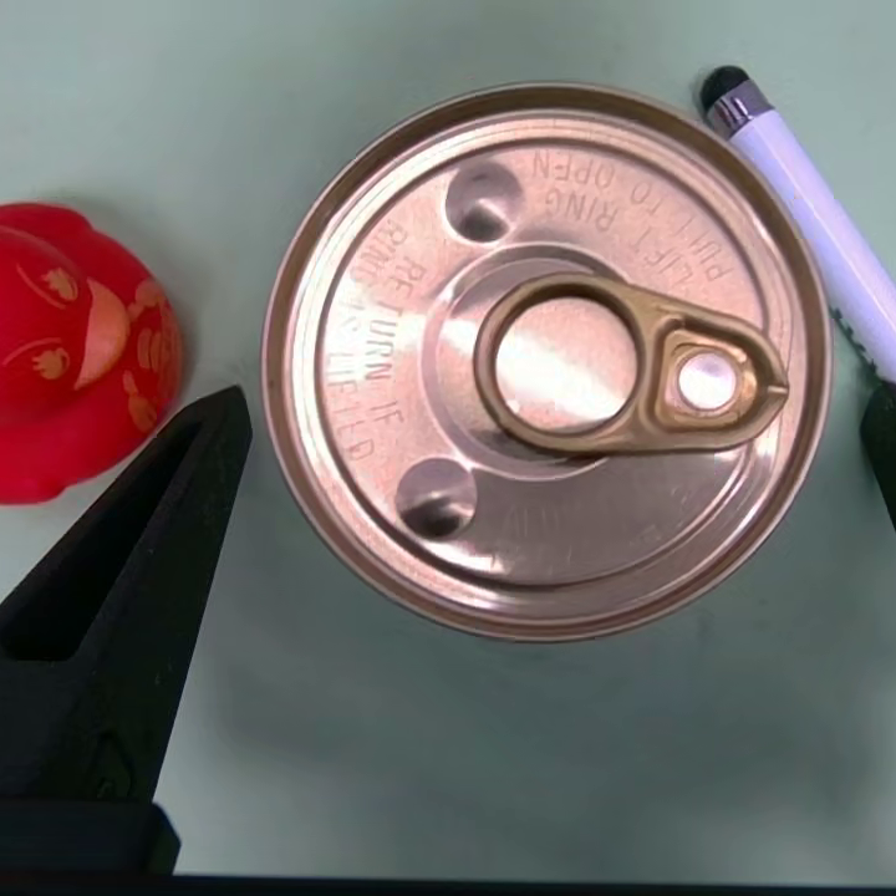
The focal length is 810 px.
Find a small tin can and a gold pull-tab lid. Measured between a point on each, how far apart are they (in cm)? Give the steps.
Small tin can: at (544, 365), depth ≈ 9.8 cm
Gold pull-tab lid: at (709, 387), depth ≈ 9.6 cm
Difference in the image plane ≈ 2.0 cm
Depth difference = 9.8 - 9.6 = 0.2 cm
Straight-line distance = √(difference in the image plane² + depth difference²) = √(2.0² + 0.2²) = 2.0 cm
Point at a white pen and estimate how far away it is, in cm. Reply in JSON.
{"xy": [870, 309], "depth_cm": 12.4}
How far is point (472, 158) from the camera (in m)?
0.10
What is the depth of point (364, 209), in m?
0.10
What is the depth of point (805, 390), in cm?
9.6
